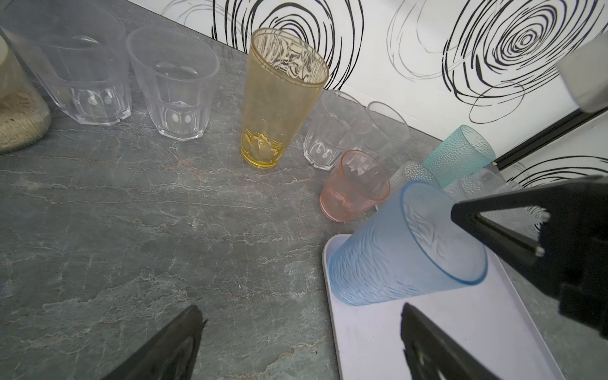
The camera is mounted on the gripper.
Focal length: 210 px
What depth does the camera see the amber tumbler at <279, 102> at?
21.5 centimeters.
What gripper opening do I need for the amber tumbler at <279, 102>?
7.6 centimeters.
